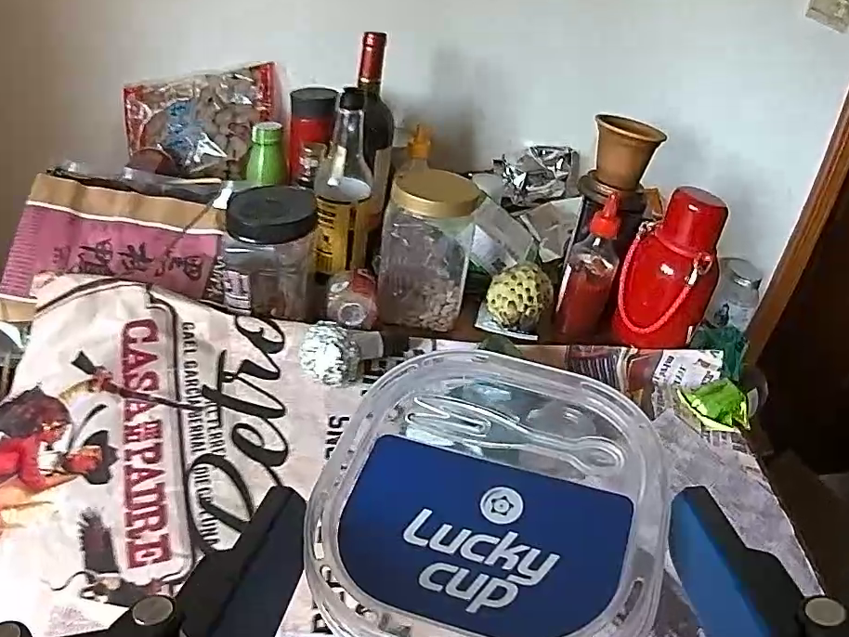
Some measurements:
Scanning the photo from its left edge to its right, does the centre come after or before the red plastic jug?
before
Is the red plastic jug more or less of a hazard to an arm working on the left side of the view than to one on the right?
less
